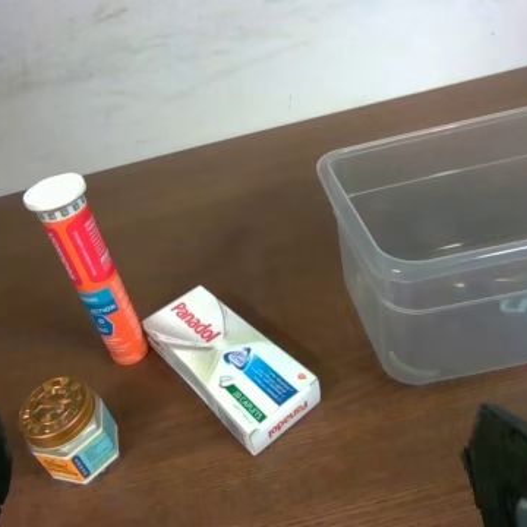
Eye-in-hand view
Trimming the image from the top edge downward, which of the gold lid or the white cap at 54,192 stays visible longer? The gold lid
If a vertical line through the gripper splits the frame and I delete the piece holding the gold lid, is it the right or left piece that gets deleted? Left
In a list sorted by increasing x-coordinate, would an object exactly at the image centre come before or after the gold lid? After
